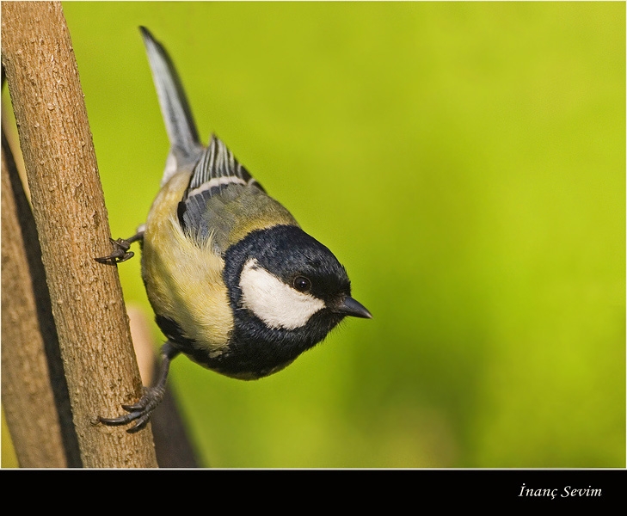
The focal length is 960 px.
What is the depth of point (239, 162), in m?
0.322
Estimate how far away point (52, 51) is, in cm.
22.8
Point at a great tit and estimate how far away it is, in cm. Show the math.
Pixel: (227, 261)
Edge pixels: (141, 27), (265, 374)
Size in pixels = √((265 − 141)² + (374 − 27)²) = 368 px
True size ≈ 10.5 cm
Depth = focal length × true size ÷ size in pixels = 960 × 10.5 ÷ 368 = 27.4 cm
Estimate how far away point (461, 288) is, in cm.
29.4
